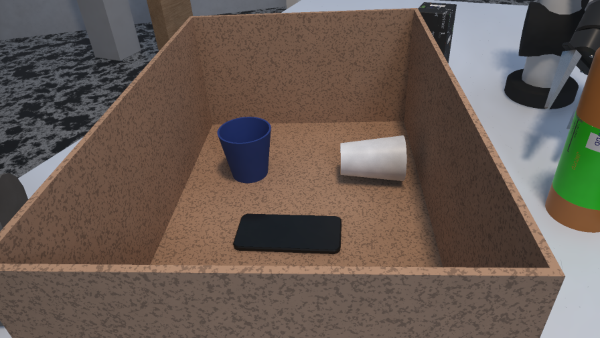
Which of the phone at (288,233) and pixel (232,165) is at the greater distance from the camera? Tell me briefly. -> Of the phone at (288,233) and pixel (232,165), the more remote from the camera is pixel (232,165).
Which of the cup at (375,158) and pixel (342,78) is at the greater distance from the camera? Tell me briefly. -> Of the cup at (375,158) and pixel (342,78), the more remote from the camera is pixel (342,78).
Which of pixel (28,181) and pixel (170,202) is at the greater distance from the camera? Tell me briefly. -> Of pixel (28,181) and pixel (170,202), the more remote from the camera is pixel (28,181).
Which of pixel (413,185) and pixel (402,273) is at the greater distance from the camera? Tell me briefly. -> Of pixel (413,185) and pixel (402,273), the more remote from the camera is pixel (413,185).
